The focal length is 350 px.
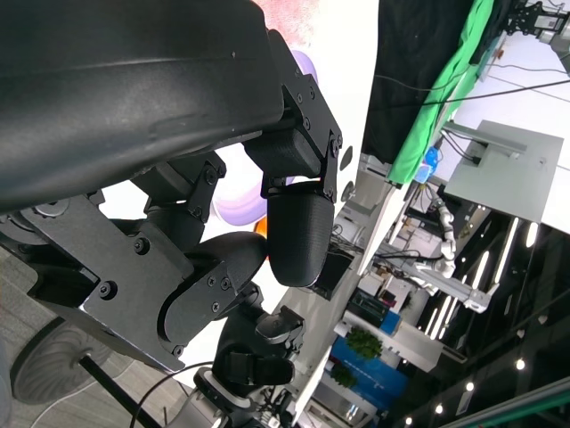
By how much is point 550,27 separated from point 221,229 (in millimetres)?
1243

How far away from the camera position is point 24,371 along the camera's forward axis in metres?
1.281

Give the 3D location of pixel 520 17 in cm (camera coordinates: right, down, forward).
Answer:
(73.0, -62.3, 110.6)

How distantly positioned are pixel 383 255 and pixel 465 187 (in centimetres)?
152.3

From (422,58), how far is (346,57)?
0.442m

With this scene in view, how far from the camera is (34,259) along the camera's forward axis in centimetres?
7.4

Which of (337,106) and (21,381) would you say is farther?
(21,381)

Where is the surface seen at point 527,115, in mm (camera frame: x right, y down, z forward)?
(1350, -560, 1984)

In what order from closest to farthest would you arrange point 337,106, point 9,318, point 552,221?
point 337,106
point 9,318
point 552,221

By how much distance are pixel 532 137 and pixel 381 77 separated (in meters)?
1.025

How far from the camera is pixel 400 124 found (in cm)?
102.0

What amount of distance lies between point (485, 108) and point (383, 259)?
1.367 metres

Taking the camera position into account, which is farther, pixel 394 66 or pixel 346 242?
pixel 346 242

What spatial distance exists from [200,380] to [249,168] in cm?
25.5

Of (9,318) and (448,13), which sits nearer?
(448,13)

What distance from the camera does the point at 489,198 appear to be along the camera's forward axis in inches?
55.48

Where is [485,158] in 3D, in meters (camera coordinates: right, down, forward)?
(0.846, -0.242, 1.515)

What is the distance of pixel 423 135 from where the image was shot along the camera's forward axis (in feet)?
3.353

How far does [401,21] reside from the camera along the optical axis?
32.15 inches

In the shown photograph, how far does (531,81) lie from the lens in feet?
5.920

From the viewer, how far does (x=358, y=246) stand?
285.5 cm

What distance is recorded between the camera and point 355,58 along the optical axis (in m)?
0.552

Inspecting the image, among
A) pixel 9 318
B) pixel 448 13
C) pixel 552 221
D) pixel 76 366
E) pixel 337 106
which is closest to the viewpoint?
pixel 337 106
